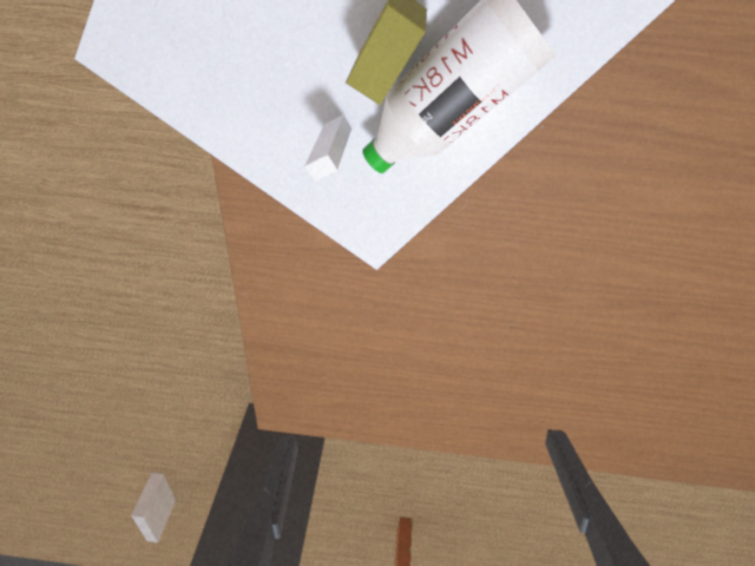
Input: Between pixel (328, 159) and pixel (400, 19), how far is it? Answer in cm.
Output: 11.3
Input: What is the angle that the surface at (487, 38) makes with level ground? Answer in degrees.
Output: 32
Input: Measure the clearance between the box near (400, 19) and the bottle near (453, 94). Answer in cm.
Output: 0.6
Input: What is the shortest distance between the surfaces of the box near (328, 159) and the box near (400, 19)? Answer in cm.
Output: 5.2
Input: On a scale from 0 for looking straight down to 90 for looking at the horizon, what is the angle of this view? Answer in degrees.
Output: 41
